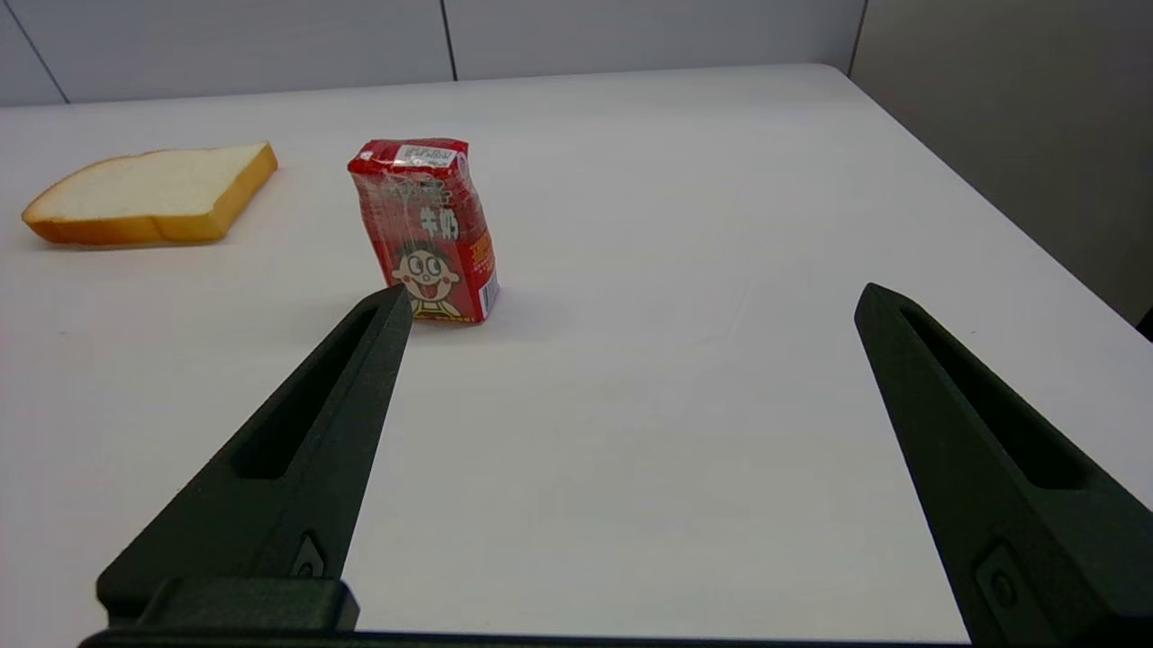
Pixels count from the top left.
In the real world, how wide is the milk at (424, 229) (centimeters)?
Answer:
It measures about 5.2 cm.
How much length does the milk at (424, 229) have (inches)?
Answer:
I'd guess 3.4 in.
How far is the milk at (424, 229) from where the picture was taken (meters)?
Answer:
I'd estimate 0.255 m.
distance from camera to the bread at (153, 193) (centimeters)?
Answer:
38.2 cm.
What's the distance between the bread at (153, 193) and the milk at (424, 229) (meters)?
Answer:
About 0.253 m, straight-line.
